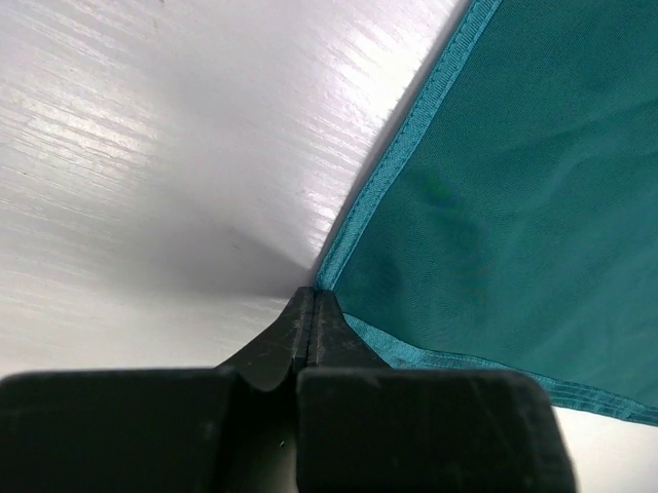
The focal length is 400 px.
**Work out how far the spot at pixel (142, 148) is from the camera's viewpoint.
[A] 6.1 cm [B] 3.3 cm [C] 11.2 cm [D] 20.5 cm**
[C] 11.2 cm

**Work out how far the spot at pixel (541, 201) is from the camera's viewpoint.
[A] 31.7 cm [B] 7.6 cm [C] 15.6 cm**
[C] 15.6 cm

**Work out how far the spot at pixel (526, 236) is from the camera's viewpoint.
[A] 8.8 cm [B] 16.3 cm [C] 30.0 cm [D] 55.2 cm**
[B] 16.3 cm

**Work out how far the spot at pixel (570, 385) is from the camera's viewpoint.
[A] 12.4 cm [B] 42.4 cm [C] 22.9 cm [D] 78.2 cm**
[C] 22.9 cm

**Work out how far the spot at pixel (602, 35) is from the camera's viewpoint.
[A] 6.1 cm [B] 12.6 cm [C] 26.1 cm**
[B] 12.6 cm

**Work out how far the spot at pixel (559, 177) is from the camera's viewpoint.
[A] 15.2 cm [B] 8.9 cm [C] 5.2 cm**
[A] 15.2 cm

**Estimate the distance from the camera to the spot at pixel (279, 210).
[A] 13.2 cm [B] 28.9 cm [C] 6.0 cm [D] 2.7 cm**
[A] 13.2 cm

